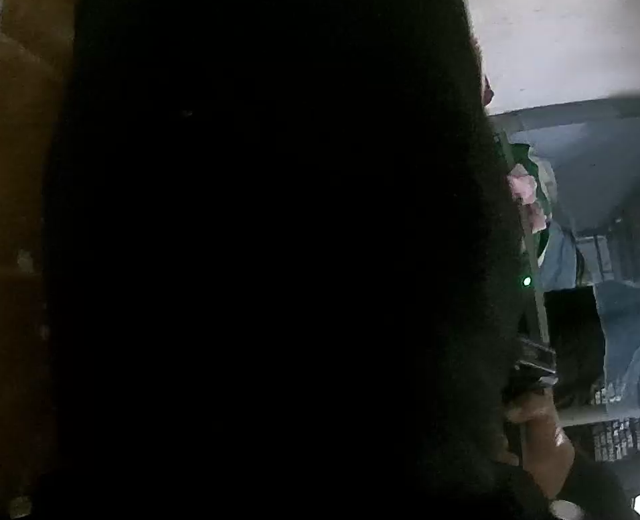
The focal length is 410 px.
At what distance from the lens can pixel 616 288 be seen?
96.2 centimetres

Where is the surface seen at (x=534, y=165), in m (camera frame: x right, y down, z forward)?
(0.666, -0.312, 1.136)

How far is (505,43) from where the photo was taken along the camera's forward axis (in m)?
0.811

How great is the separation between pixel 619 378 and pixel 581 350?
147 mm

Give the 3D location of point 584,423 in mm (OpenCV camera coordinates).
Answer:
(760, 426, 920)

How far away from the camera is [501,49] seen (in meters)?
0.834

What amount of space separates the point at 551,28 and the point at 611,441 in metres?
1.127

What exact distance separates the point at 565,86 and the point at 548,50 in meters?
0.166

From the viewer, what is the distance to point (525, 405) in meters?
0.247

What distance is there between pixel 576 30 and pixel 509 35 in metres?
0.175

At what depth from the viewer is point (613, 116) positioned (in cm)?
96.2

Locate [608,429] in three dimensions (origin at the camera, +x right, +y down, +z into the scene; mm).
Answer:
(889, 467, 938)

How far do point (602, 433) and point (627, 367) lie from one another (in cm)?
22.5

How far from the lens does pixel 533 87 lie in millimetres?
957

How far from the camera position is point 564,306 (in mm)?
1067

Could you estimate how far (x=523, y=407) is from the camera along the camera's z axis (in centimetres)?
24.6

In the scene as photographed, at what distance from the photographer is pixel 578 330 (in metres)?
1.010
